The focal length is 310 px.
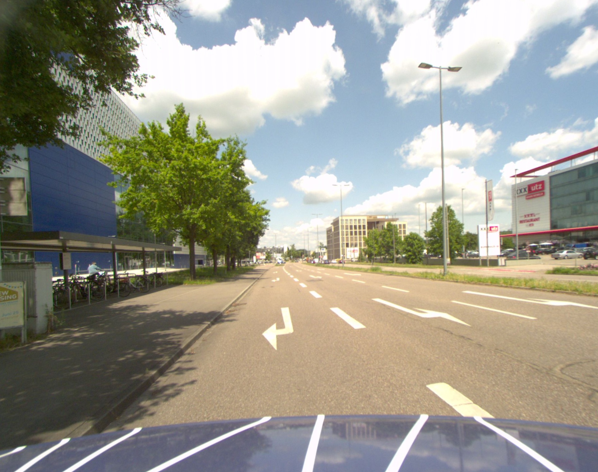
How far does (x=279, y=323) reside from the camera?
8.20 m

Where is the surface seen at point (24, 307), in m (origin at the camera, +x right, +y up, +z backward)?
(-5.63, -1.52, -6.70)

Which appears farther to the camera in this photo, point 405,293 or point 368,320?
point 405,293

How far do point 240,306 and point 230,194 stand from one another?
17501 millimetres

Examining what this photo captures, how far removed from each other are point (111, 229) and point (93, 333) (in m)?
44.6

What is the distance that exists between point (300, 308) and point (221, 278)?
22.6 metres

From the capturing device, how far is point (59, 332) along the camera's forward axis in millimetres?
7707

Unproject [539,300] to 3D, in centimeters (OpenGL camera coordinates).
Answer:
(736, -195, -861)

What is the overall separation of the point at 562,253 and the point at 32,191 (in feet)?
226

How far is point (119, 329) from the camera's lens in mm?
8039

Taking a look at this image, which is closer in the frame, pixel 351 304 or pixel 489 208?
pixel 351 304

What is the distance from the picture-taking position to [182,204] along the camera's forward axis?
2752cm

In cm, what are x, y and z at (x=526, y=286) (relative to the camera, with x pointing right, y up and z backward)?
(833, -184, -1038)

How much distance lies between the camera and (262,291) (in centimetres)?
1775

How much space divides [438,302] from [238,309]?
23.3 ft

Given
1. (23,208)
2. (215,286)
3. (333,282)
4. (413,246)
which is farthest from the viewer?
(413,246)

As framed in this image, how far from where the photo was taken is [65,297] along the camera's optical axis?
11.3m

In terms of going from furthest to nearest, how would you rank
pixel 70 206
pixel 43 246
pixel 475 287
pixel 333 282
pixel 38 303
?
pixel 70 206 → pixel 333 282 → pixel 475 287 → pixel 43 246 → pixel 38 303

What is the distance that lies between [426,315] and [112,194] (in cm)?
5104

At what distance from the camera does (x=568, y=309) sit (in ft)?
23.2

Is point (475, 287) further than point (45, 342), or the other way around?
point (475, 287)

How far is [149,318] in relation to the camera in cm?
955

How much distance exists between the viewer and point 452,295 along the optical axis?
10.7 m
